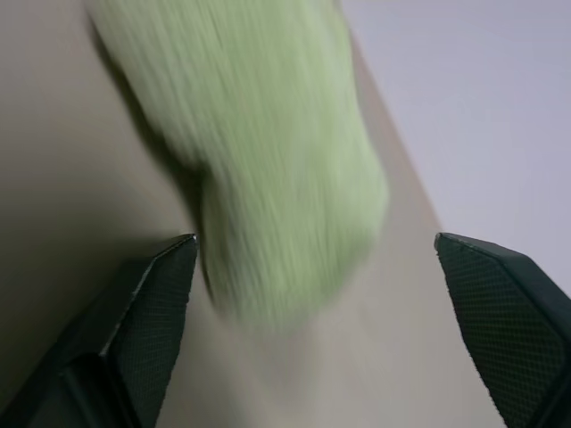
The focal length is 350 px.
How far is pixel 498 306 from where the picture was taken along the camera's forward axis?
73 mm

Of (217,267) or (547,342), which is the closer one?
(547,342)

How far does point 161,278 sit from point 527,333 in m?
0.07

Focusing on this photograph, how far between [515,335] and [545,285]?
0.01 meters

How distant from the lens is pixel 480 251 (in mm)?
82

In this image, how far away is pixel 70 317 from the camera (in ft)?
0.25

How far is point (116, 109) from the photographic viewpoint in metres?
0.09

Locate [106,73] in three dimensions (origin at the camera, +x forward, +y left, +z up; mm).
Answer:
(84, 43, 34)

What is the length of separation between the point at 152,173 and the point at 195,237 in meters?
0.02

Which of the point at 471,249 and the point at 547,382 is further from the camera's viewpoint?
the point at 471,249

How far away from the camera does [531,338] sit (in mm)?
63

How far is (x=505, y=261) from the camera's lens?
0.07 meters

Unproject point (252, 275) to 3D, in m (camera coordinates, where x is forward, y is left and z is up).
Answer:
(0.098, 0.009, -0.017)

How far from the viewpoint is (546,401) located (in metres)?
0.06

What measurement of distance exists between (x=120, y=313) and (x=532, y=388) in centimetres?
7.5

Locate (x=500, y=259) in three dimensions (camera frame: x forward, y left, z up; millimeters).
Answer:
(75, -46, -10)

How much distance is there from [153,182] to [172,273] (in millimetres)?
25

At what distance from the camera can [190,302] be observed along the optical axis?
0.09m

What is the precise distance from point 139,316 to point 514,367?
0.07m

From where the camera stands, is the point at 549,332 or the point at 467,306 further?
the point at 467,306

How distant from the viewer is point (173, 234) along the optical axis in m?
0.09
